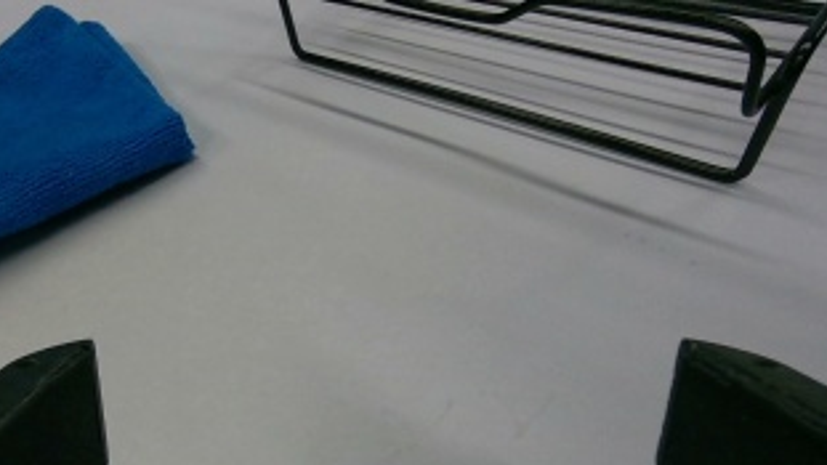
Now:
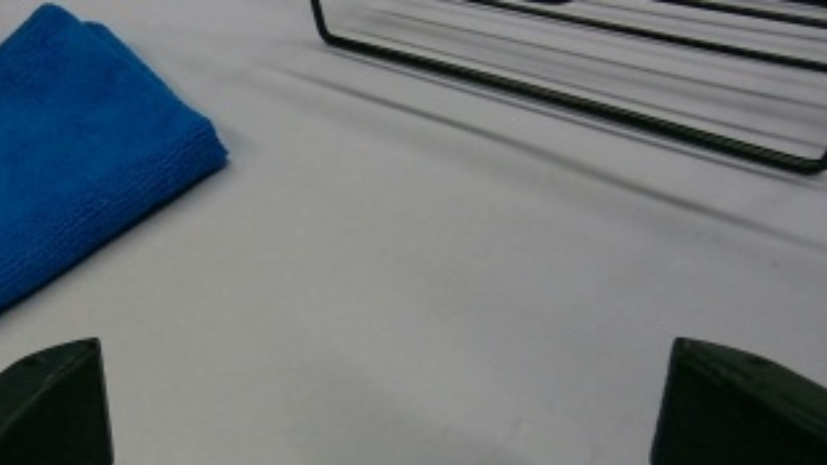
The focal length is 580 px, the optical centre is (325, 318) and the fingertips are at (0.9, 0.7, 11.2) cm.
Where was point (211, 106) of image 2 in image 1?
[188, 109]
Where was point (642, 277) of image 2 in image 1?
[575, 275]
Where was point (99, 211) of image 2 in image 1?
[65, 181]
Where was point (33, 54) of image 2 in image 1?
[32, 52]
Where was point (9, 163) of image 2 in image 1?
out of view
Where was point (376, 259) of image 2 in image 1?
[331, 255]
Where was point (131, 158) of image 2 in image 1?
[103, 137]
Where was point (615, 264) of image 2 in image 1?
[552, 263]
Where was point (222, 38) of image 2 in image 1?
[202, 51]
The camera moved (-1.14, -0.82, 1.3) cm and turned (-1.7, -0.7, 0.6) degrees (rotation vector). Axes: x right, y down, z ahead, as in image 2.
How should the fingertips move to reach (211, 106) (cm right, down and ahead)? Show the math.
Match in image 1: (188, 109)
Lens distortion: small
With the camera's turn undone = (188, 109) rotated by (1.7, 0.7, -0.6) degrees = (192, 91)
Shift in x = 192 − 211 = -19 px
Pixels from centre = 192 − 325 = -133 px
Depth = (focal length × move right − pixels from centre × move ahead) ÷ shift = (580 × (-1.14) − (-133) × 1.3) ÷ (-19) = (-661.2 − (-172.9)) ÷ (-19) = -488.3 ÷ (-19) = 25.7 cm
Right of the camera = (x − centre x) × depth ÷ focal length = (211 − 325) × 25.7 ÷ 580 = -5.1 cm
Down from the camera = (y − centre y) × depth ÷ focal length = (106 − 318) × 25.7 ÷ 580 = -9.4 cm
From the fingertips = (right, down, depth) − fingertips = (-5.1, -9.4, 25.7) − (0.9, 0.7, 11.2) = (-6.0, -10.1, 14.5) cm
Between the fingers? no
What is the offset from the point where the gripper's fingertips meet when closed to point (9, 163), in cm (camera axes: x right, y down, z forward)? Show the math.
Match in image 1: out of view, so can't triangulate
Depth by eye ≈ 24.1 cm
Right of the camera ≈ -13.3 cm
Down from the camera ≈ -6.5 cm
From the fingertips = (right, down, depth) − fingertips = (-13.3, -6.5, 24.1) − (0.9, 0.7, 11.2) = (-14.2, -7.2, 12.9) cm
Between the fingers? no
